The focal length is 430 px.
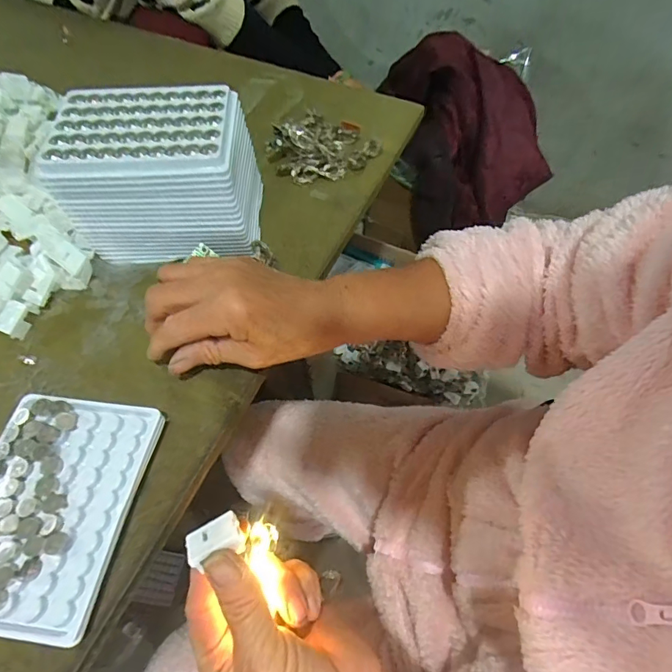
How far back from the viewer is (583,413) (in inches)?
10.24

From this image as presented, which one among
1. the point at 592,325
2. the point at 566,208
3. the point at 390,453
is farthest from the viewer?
the point at 566,208

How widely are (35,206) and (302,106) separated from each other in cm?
27.8

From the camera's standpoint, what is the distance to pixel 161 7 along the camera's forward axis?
64.2 centimetres

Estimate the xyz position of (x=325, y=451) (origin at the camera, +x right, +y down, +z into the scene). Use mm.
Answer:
(-10, 132, 488)

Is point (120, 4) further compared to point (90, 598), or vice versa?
point (120, 4)

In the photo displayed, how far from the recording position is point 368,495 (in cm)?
45.5

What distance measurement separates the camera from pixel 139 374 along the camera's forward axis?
1.078 ft

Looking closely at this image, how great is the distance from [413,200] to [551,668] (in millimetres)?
955

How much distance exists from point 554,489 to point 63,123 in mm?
418

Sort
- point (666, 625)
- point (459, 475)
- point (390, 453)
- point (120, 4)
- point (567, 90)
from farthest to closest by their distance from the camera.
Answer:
point (567, 90), point (120, 4), point (390, 453), point (459, 475), point (666, 625)

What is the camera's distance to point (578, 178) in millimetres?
1143

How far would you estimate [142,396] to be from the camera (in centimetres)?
31.9

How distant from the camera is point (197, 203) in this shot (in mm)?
333

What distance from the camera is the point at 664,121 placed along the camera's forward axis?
0.96 m

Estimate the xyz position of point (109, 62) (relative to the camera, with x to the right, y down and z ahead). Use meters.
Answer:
(-0.279, -0.339, 0.570)

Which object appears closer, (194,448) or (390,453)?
(194,448)

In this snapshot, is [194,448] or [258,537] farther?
[194,448]

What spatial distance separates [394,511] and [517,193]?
814 mm

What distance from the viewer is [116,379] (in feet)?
1.08

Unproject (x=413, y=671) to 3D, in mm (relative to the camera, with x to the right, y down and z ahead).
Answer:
(64, 274, 339)

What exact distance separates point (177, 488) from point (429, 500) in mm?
240

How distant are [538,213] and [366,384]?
911 millimetres
